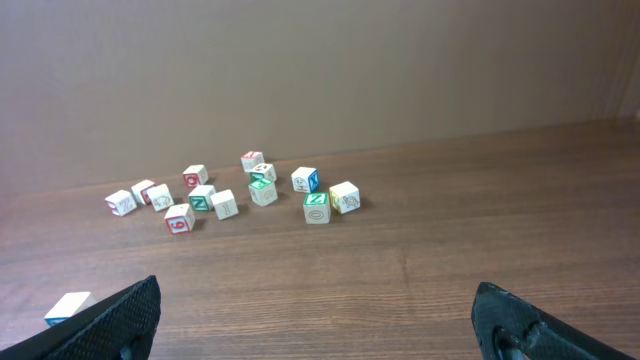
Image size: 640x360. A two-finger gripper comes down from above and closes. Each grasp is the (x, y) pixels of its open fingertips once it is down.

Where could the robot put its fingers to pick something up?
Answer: [[301, 205], [340, 221]]

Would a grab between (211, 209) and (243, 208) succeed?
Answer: Yes

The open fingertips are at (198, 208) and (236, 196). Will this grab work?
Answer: No

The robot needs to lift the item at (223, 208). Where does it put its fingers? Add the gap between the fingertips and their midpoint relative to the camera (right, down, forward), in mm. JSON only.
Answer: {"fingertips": [[207, 218], [243, 201]], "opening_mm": 60, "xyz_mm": [-136, 46, 487]}

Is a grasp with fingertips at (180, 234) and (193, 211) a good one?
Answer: Yes

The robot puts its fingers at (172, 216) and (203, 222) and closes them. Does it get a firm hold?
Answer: Yes

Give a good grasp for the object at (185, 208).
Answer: [[164, 230], [194, 226]]

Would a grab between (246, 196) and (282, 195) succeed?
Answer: Yes

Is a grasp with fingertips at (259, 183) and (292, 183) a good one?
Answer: No

